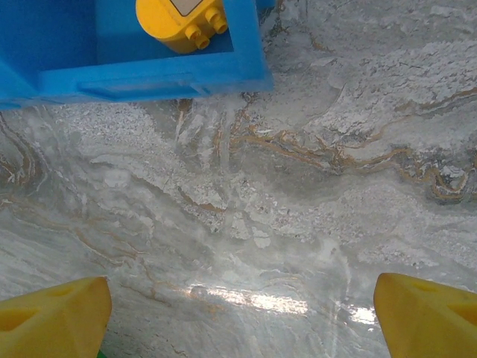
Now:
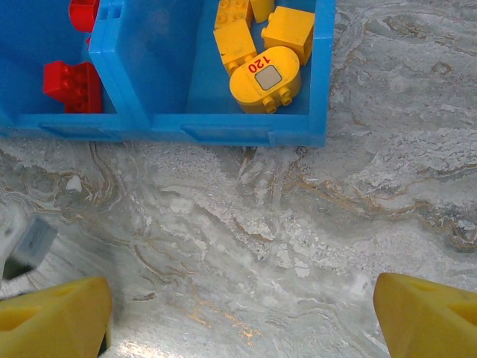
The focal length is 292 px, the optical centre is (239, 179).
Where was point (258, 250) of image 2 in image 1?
[210, 221]
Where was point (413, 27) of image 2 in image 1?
out of view
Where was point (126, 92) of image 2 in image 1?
out of view
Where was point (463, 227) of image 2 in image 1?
[448, 174]
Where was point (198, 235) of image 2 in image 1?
[141, 210]
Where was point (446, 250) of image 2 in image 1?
[427, 203]
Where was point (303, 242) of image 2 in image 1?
[260, 208]
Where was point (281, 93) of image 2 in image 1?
[208, 17]
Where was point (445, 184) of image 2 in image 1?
[430, 122]
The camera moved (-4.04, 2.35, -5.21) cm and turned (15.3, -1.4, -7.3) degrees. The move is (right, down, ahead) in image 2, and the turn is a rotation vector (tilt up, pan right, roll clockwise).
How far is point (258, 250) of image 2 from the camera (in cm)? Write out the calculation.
Same point in image 1: (210, 221)
Lens distortion: small
Without the rotation = (210, 221) rotated by (-15.3, 1.4, 7.3) degrees = (205, 301)
Disparity in x = 205 − 258 = -53 px
Pixels from centre = 205 − 239 = -34 px
Depth = (focal length × move right − pixels from centre × move ahead) ÷ disparity = (292 × (-4.04) − (-34) × (-5.21)) ÷ (-53) = (-1179.68 − 177.14) ÷ (-53) = -1356.82 ÷ (-53) = 25.6 cm
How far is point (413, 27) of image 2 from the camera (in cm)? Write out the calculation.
Same point in image 1: out of view, so can't triangulate
Estimated depth ≈ 25.9 cm
